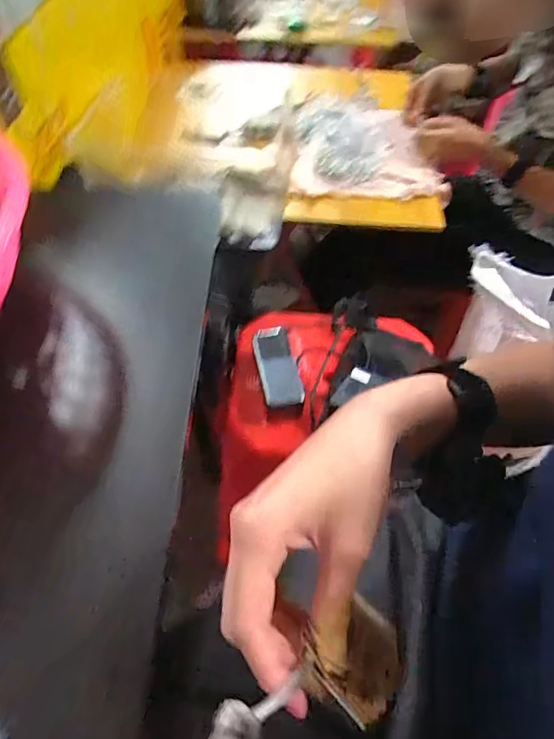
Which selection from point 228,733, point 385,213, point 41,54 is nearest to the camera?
point 228,733

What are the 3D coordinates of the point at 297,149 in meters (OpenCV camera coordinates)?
(0.044, -0.477, 1.012)

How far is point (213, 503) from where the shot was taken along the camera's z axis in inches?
46.42

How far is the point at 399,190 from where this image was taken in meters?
0.889

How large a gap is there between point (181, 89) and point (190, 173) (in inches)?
26.80

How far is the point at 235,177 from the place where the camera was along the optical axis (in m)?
0.827

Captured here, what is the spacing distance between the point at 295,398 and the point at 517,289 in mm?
477

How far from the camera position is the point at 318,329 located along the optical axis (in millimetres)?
746

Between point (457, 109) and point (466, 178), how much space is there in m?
0.214

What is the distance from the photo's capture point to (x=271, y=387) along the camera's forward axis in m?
0.635

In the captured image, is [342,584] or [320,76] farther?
[320,76]

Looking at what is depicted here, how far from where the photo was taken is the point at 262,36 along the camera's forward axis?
1.388m

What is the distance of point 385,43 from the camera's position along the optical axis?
1628 mm

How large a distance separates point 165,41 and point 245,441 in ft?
3.624

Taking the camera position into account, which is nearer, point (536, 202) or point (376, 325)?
point (376, 325)

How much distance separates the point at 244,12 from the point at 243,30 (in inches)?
16.68

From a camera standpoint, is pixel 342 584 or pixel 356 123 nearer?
pixel 342 584

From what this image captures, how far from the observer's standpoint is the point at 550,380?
344mm

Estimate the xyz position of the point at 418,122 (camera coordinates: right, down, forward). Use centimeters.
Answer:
(28.7, -50.1, 94.6)

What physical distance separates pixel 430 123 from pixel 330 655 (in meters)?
0.983

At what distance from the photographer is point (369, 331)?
739mm

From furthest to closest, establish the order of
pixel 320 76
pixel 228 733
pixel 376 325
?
1. pixel 320 76
2. pixel 376 325
3. pixel 228 733

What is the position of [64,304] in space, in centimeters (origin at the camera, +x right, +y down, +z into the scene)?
(-19.2, -5.9, 42.4)
